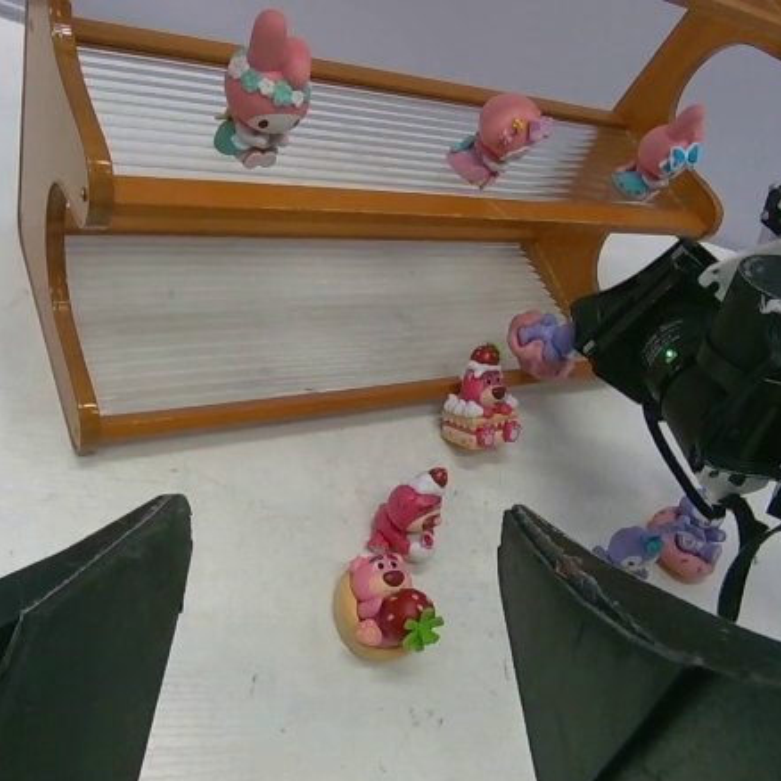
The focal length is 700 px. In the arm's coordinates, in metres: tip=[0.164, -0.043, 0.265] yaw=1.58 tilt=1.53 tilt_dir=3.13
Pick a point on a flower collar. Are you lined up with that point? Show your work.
Flower collar: at (284, 97)
Spot straight below the gripper: (146, 757)
Gap right in the image: about -0.018 m (as if seen from straight overhead; perspective puts the point's pixel right of the landing spot)
Gap up in the image: about 0.253 m
Image right, in the arm's axes = (cos(yaw), sin(yaw)) = (cos(1.58), sin(1.58)) = (-0.009, 1.000)
Image up, in the arm's axes = (-sin(yaw), cos(yaw)) = (-1.000, -0.009)
Move = gap right * image right + gap up * image up = -0.018 * (-0.009, 1.000) + 0.253 * (-1.000, -0.009) = (-0.253, -0.020) m
Target = tip + move = (0.164, -0.043) + (-0.253, -0.020) = (-0.089, -0.063) m
Distance to move = sqrt((-0.253)^2 + (-0.020)^2) = 0.254 m
Lined up (within 0.02 m)? 0.254 >= 0.02, so no
